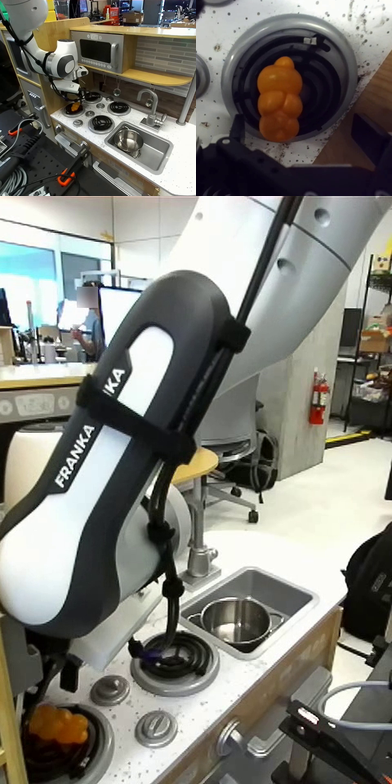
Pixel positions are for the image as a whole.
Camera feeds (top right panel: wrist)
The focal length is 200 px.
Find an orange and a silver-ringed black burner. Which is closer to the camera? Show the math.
Orange: at (280, 100), depth ~ 16.7 cm
Silver-ringed black burner: at (322, 84), depth ~ 19.3 cm
Depths: 16.7 < 19.3
Closer to the camera: orange
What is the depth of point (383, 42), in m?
0.196
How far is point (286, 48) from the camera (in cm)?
18.0
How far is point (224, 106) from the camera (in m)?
0.210
